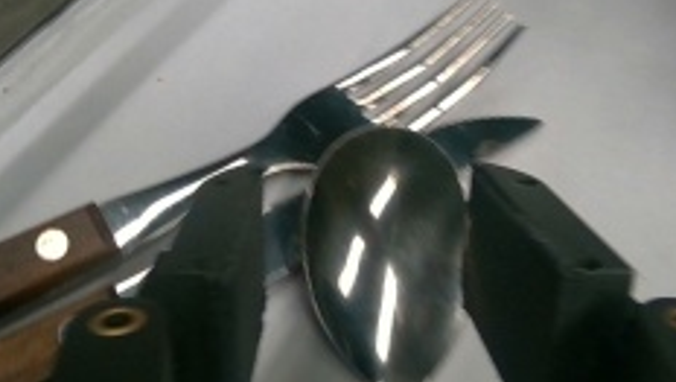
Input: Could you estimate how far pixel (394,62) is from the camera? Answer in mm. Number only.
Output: 166
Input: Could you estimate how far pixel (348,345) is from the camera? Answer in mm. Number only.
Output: 109
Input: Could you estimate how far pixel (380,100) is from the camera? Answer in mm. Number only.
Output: 158
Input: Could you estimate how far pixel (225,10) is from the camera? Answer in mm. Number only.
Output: 167
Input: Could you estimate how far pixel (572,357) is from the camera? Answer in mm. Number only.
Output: 70
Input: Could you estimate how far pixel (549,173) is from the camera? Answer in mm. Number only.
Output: 157
